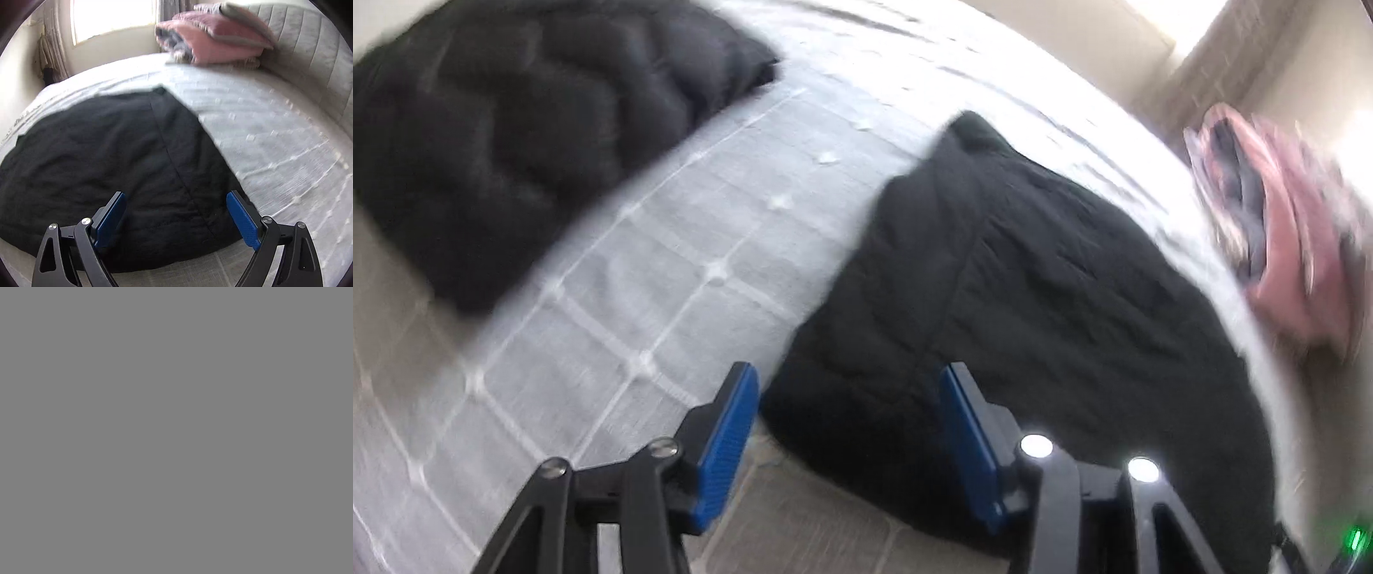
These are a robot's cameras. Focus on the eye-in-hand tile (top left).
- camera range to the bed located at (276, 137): 220 mm
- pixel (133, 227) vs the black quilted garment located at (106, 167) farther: the black quilted garment located at (106, 167)
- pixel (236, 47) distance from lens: 507 mm
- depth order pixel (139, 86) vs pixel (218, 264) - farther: pixel (139, 86)
